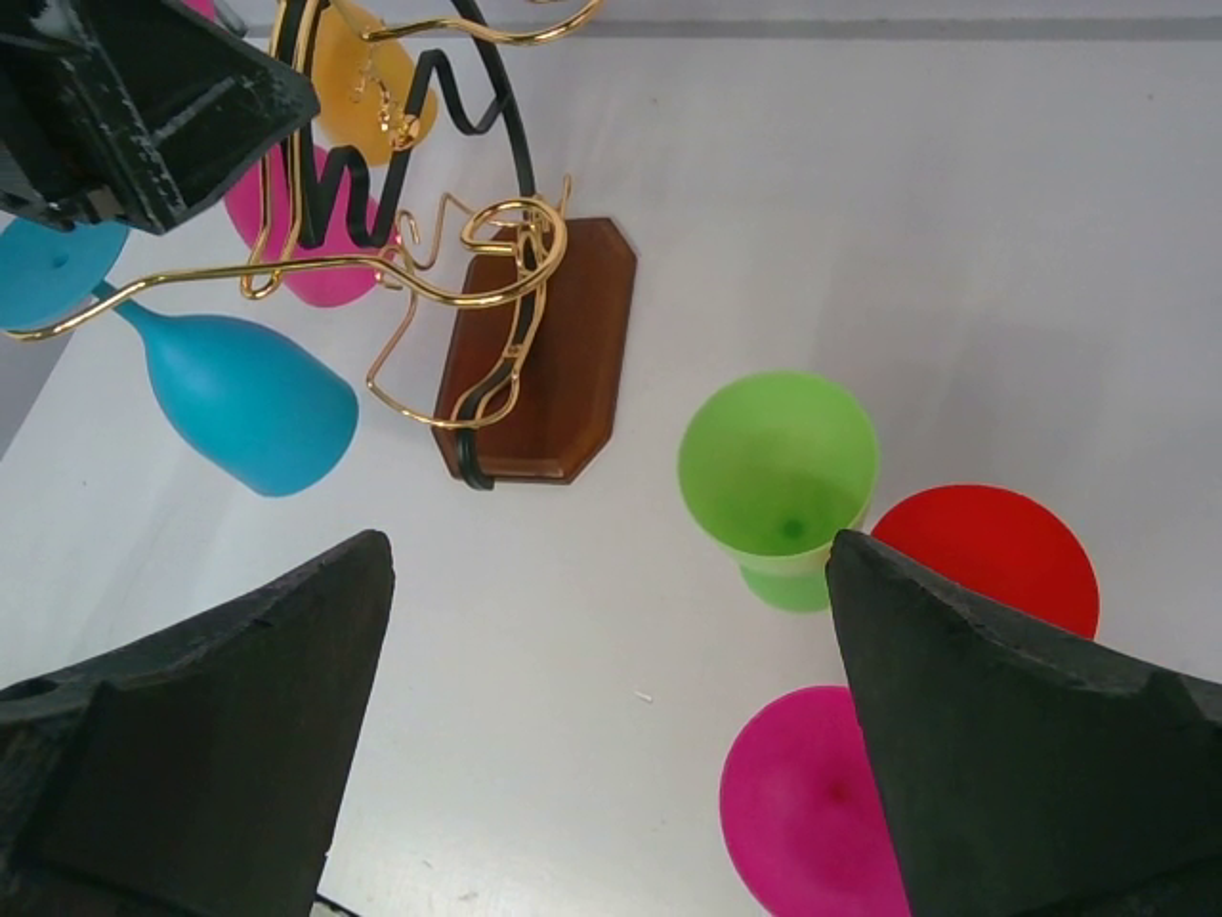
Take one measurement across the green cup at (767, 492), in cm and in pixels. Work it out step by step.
True size: about 8.7 cm
Endpoints: (738, 563), (815, 375)
Size in pixels = sqrt((815 - 738)^2 + (563 - 375)^2) = 203 px
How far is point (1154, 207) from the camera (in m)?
0.478
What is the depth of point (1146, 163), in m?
0.490
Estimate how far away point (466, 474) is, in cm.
45.8
